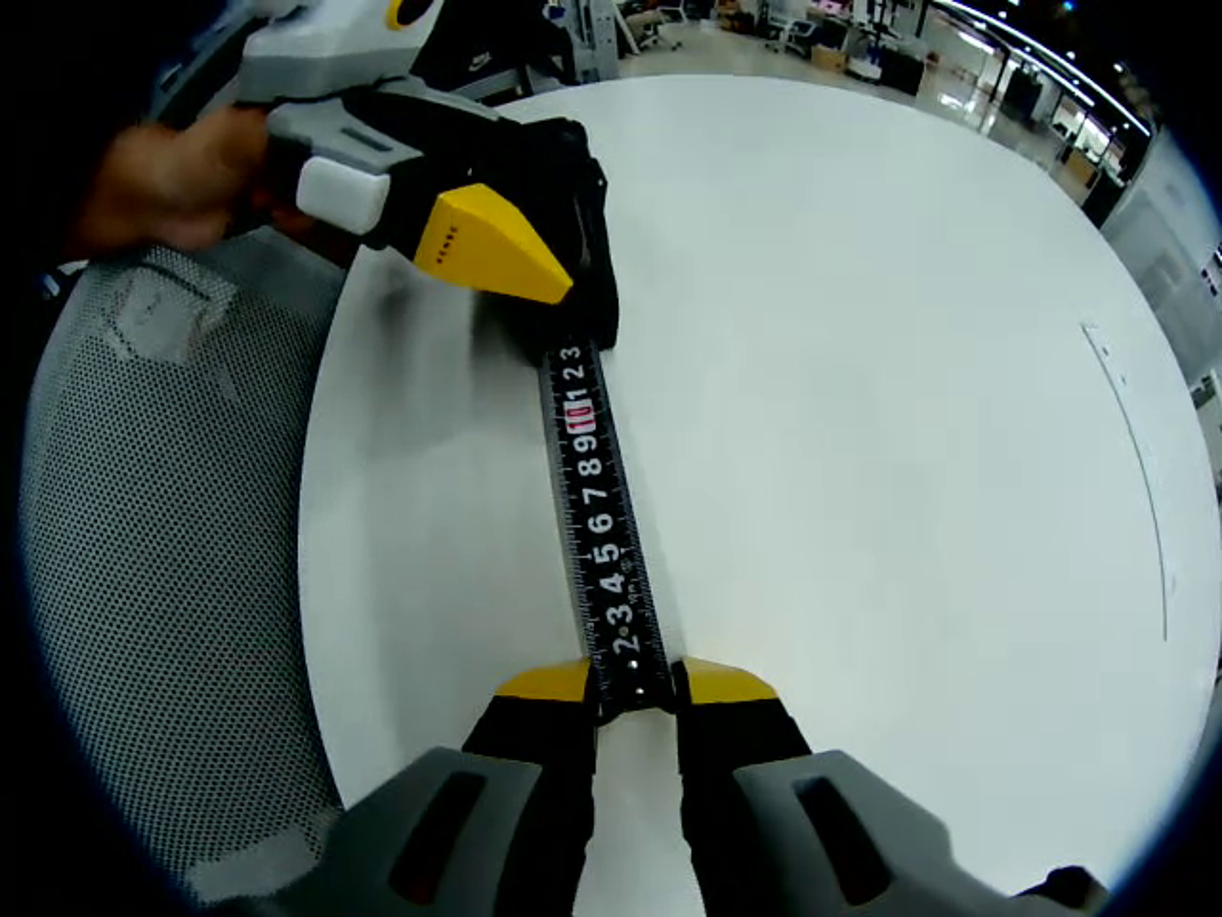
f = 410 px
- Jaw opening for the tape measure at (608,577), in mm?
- 23 mm.
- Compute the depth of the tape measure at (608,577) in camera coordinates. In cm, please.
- 12.2 cm.
